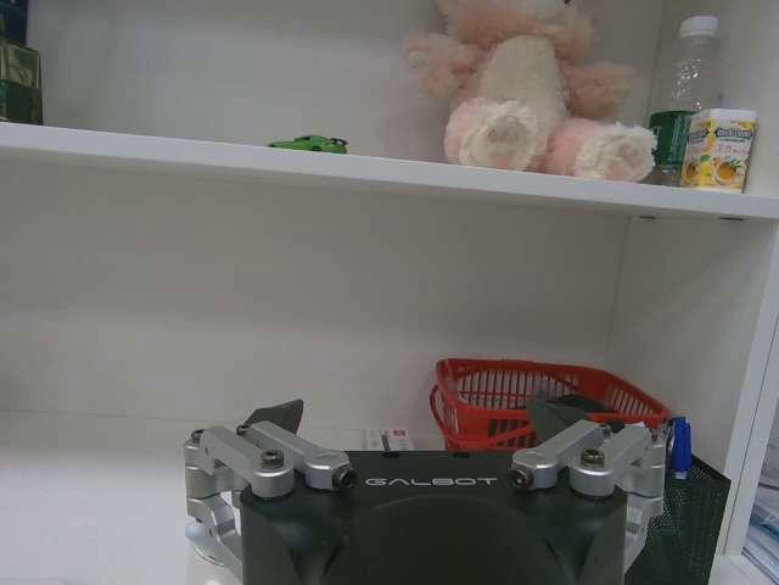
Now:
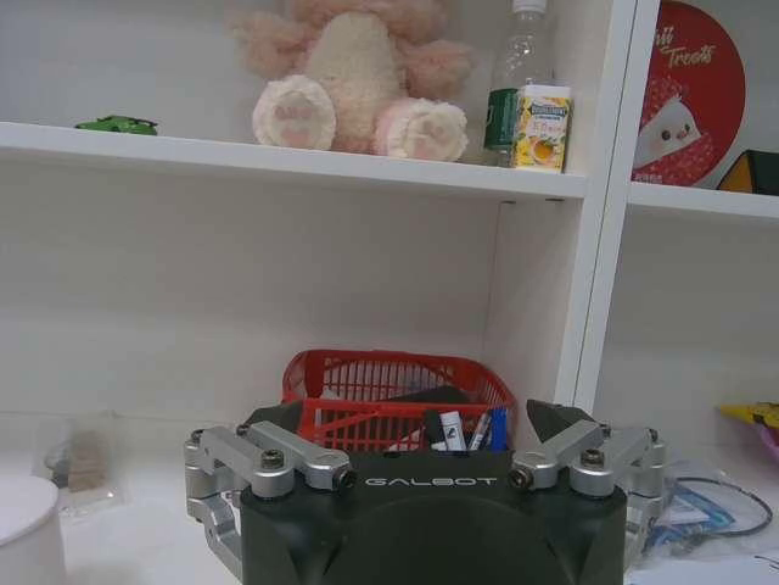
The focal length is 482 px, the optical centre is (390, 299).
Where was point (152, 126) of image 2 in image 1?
[344, 144]
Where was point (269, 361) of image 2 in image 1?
[402, 370]
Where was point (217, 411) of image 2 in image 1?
[349, 418]
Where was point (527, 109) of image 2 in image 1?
[713, 131]
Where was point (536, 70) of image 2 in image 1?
[702, 92]
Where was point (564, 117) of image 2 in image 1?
[749, 140]
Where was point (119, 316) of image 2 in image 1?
[260, 325]
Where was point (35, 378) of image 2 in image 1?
[176, 385]
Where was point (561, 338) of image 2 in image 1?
[746, 352]
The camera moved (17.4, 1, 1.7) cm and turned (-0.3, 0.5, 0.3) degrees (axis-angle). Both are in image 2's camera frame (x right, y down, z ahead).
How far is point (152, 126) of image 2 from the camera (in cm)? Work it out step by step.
In image 1: (344, 144)
Lens distortion: small
Corrected for the turn = (344, 144) rotated by (0.3, -0.5, -0.3) degrees = (339, 141)
Parallax in x = 339 - 152 = 187 px
Pixels from centre = 339 - 390 = -51 px
Depth = (focal length * move right - pixels from centre * move ahead) / parallax = (482 * 17.4 - (-51) * 1.7) / 187 = (8386.8 - (-86.7)) / 187 = 8473.5 / 187 = 45.3 cm
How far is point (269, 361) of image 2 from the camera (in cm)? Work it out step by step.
In image 1: (402, 370)
Lens distortion: small
Corrected for the turn = (402, 370) rotated by (0.3, -0.5, -0.3) degrees = (398, 367)
Parallax in x = 398 - 269 = 129 px
Pixels from centre = 398 - 390 = 8 px
Depth = (focal length * move right - pixels from centre * move ahead) / parallax = (482 * 17.4 - 8 * 1.7) / 129 = (8386.8 - 13.6) / 129 = 8373.2 / 129 = 64.9 cm
